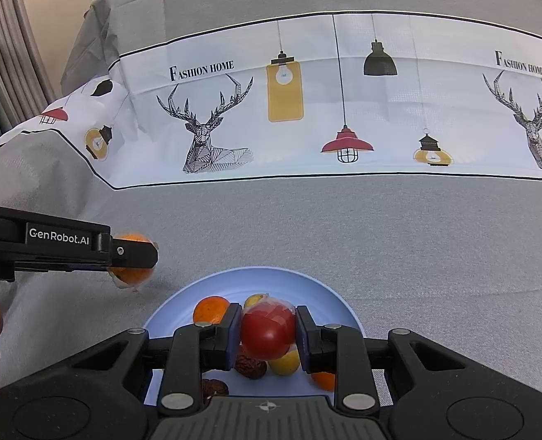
Depth reading at pixel (193, 358)?
(a) 7.3 cm
(b) 5.1 cm
(c) 3.6 cm
(a)
If you measured from the camera, would pixel (456, 231) or pixel (372, 178) be closer?
(a) pixel (456, 231)
(b) pixel (372, 178)
(a)
distance from camera to pixel (208, 85)?
(a) 53.2 cm
(b) 104.6 cm
(a)
